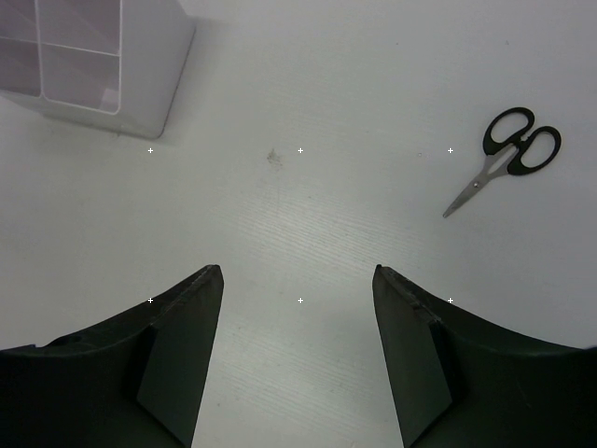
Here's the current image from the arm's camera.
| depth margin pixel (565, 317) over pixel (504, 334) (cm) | 21.7 |
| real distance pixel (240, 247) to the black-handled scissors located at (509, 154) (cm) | 26.4 |
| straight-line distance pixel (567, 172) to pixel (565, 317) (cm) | 12.1 |
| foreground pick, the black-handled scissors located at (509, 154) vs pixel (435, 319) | pixel (435, 319) |
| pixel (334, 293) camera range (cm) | 34.2 |
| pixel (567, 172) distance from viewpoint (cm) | 31.1 |
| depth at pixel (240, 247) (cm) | 37.1 |
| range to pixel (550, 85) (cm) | 32.5 |
